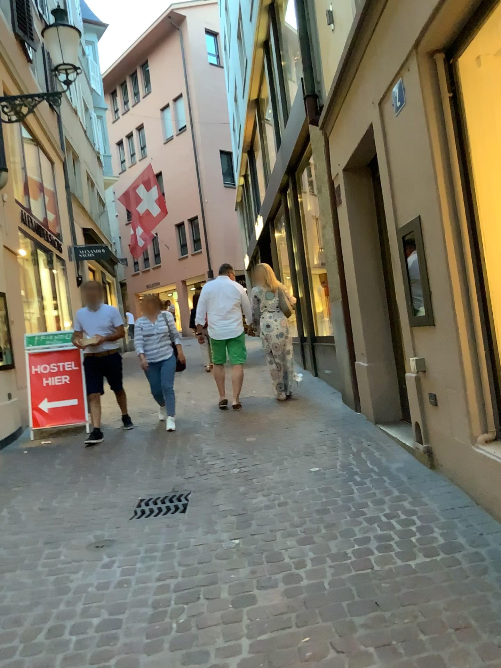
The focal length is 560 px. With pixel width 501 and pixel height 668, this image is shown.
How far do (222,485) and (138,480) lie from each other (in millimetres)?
765

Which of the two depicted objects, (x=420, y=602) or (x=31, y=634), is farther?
(x=31, y=634)

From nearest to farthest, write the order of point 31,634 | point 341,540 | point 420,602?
point 420,602
point 31,634
point 341,540

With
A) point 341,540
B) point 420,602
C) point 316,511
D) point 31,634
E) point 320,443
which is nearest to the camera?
point 420,602

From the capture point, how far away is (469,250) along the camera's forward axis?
2.89 metres

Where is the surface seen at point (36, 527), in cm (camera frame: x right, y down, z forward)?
(-133, 126, 349)

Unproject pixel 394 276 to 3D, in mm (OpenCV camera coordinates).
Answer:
(985, -341, 3789)

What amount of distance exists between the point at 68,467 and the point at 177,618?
285 centimetres

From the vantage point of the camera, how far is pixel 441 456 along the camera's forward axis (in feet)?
11.1

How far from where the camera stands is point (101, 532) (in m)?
3.32

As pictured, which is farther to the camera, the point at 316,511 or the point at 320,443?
the point at 320,443

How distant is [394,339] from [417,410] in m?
1.01

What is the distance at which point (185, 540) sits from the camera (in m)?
3.07

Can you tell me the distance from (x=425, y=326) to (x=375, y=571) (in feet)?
5.19

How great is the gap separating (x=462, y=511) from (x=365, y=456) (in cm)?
118

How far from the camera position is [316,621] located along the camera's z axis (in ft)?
7.08

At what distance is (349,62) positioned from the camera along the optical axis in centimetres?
411

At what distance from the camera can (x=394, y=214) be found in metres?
3.59

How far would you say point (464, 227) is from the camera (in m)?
2.91

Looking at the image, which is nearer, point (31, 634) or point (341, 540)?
point (31, 634)

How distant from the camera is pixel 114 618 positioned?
93.6 inches

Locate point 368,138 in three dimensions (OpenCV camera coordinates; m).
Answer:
(0.88, -1.40, 4.12)

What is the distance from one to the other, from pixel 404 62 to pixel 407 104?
220 mm
